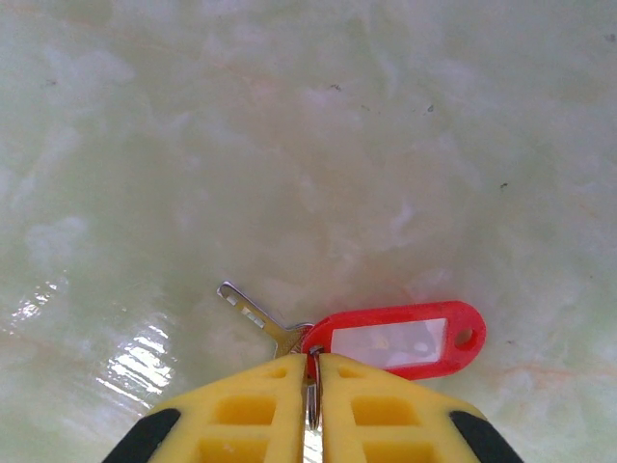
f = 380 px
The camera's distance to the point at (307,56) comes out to 0.091 metres.
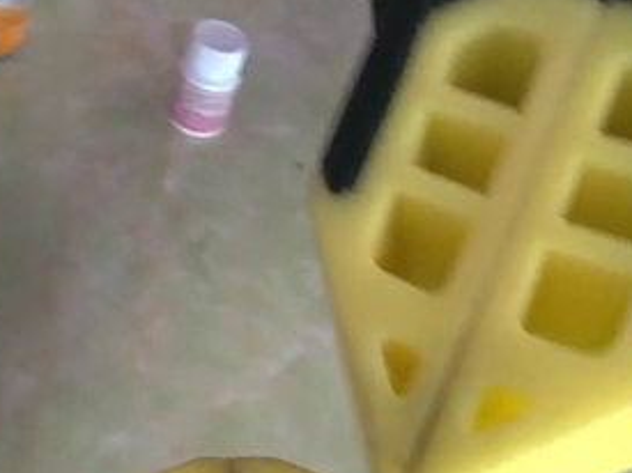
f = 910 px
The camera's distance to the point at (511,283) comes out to 0.106 metres.
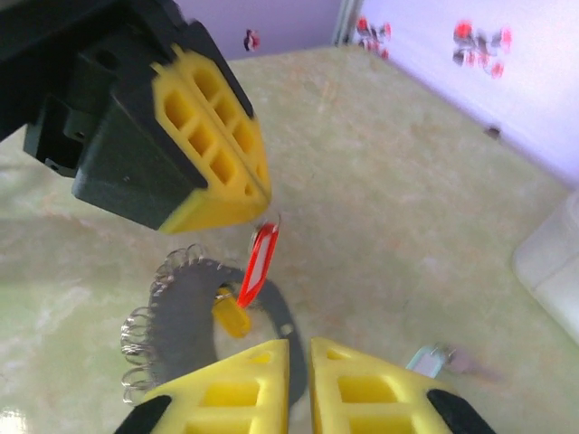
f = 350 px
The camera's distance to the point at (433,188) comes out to 0.468 metres.
